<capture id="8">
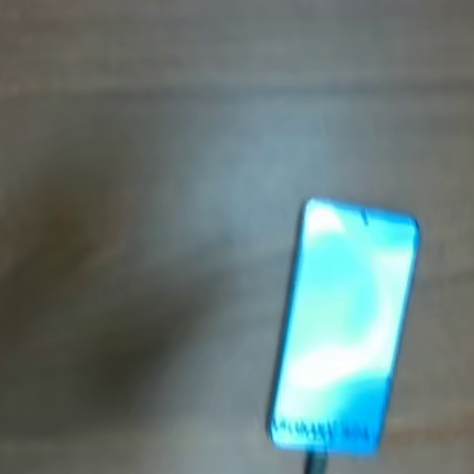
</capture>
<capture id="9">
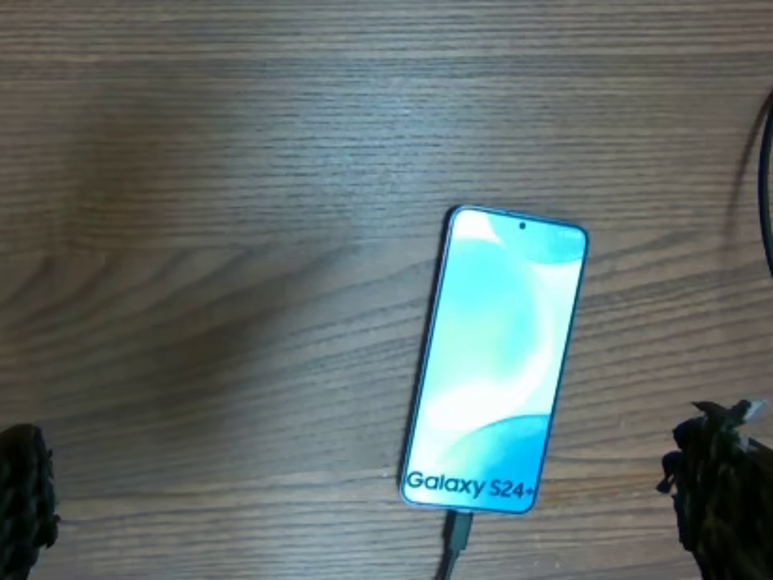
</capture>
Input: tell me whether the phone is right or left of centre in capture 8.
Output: right
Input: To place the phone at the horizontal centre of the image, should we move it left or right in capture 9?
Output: left
